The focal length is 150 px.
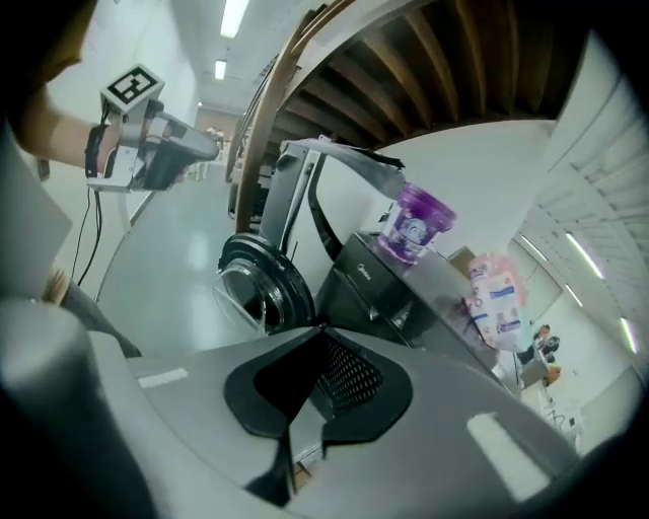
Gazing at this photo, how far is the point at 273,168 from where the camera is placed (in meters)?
1.649

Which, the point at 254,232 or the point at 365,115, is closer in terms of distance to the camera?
the point at 365,115

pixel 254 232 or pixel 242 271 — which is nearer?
pixel 242 271

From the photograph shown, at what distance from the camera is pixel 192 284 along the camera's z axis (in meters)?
0.889

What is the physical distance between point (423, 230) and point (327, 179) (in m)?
0.436

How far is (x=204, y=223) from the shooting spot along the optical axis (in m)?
1.457

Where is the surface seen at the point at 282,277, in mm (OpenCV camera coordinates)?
(-134, 76, 461)

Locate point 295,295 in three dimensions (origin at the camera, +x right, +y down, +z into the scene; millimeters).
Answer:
(-97, 137, 475)

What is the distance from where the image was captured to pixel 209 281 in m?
0.980

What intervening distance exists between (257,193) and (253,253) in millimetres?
1477

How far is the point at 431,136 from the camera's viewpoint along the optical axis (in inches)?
45.54

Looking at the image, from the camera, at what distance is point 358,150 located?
0.625 meters

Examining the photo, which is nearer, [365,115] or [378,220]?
[378,220]

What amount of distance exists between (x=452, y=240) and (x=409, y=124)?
128.5 centimetres

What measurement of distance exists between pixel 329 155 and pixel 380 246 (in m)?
0.444

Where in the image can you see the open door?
(259, 289)

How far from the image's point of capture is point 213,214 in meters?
1.659

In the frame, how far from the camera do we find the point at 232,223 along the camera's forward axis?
5.485 ft
